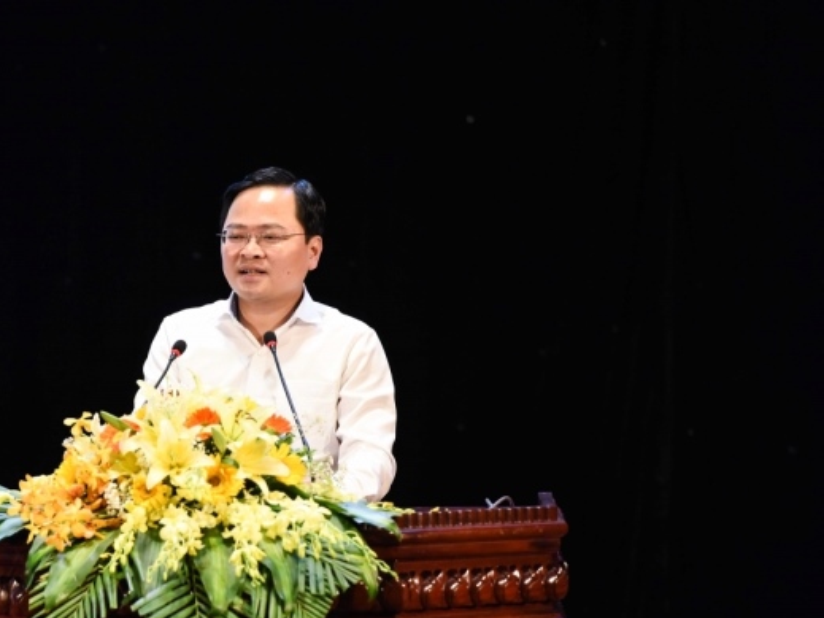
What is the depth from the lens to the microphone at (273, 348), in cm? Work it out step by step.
Edges: (269, 331), (308, 455)
True size across the view ≈ 24.0 cm
Apparent size = √((308 − 269)² + (455 − 331)²) = 130 px
Focal length ≈ 3430 px
Depth = focal length × true size / apparent size = 3430 × 24.0 / 130 = 633.2 cm
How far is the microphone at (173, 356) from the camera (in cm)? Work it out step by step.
Edges: (183, 339), (154, 387)
True size across the view ≈ 9.6 cm
Apparent size = √((183 − 154)² + (387 − 339)²) = 56 px
Depth = focal length × true size / apparent size = 3430 × 9.6 / 56 = 588.0 cm
